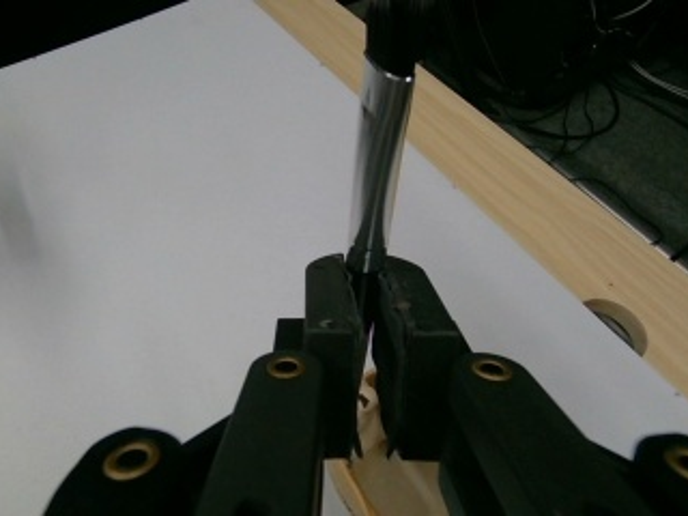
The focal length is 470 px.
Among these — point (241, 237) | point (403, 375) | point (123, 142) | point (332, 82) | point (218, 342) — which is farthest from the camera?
point (332, 82)

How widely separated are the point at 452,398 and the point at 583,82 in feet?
5.351

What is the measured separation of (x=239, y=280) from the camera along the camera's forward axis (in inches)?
13.09

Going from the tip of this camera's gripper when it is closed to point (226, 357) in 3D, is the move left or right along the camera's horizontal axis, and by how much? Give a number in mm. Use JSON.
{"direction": "left", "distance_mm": 78}

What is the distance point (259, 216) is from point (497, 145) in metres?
0.230

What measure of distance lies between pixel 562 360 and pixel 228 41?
433mm

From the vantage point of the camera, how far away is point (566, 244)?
14.96 inches

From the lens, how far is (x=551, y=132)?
140.9cm

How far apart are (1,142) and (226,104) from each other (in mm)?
218

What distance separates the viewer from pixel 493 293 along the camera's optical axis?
33.0 centimetres

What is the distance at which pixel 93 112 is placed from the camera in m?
0.437

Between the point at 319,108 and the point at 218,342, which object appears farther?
the point at 319,108

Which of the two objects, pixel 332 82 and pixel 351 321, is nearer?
pixel 351 321

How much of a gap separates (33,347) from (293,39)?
0.375 metres

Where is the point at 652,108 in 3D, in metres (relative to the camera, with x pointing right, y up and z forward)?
(0.914, 0.445, 1.444)

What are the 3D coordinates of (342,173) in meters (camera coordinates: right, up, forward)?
(-0.002, 0.070, 0.385)

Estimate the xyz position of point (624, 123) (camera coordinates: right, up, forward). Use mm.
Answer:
(818, 393, 1417)

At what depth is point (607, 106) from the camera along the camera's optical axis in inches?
57.38

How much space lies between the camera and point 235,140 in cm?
41.0

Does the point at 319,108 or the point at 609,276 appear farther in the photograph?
the point at 319,108

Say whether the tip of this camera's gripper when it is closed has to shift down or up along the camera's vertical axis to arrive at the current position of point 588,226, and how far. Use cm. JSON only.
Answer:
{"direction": "up", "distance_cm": 3.2}

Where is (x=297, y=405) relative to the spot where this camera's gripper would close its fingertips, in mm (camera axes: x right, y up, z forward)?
(-8, -14, -48)

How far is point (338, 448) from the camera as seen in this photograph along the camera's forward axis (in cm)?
8.0

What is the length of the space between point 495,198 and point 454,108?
11.4 centimetres

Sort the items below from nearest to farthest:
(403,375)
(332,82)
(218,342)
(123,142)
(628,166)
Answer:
(403,375), (218,342), (123,142), (332,82), (628,166)

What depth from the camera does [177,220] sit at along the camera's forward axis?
36.4 centimetres

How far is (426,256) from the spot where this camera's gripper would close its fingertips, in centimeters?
24.0
